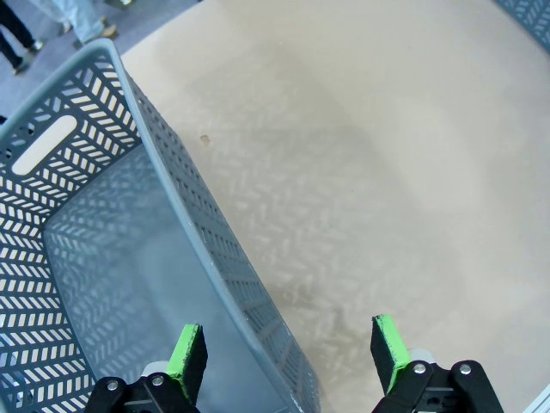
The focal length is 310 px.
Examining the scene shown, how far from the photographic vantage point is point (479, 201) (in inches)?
9.33

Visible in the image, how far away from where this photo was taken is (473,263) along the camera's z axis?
229 mm

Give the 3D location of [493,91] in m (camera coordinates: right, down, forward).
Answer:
(0.224, -0.136, 0.251)

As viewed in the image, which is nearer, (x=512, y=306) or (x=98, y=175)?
(x=512, y=306)

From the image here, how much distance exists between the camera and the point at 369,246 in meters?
0.244

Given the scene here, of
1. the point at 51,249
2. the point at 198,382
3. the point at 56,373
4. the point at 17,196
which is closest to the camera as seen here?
the point at 198,382

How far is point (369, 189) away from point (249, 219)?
0.341 feet

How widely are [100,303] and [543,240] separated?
0.436 metres

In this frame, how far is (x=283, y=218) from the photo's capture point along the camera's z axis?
25.8 centimetres

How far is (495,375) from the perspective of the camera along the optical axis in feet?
0.681

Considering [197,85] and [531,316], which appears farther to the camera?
[197,85]

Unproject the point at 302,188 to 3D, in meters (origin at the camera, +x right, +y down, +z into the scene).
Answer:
(0.019, -0.029, 0.260)

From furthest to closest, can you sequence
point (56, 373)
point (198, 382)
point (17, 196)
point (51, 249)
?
point (51, 249)
point (17, 196)
point (56, 373)
point (198, 382)

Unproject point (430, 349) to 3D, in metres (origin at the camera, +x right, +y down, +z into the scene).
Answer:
(0.126, 0.106, 0.222)

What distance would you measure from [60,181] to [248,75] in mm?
221

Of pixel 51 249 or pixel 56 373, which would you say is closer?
pixel 56 373

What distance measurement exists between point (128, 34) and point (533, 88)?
1957mm

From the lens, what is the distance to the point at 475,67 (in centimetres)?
25.8

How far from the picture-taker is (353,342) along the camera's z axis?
0.763 feet

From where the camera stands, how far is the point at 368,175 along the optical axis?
254 mm

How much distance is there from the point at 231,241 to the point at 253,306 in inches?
3.28

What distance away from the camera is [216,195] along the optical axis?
0.269 meters

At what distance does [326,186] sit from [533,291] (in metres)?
0.222
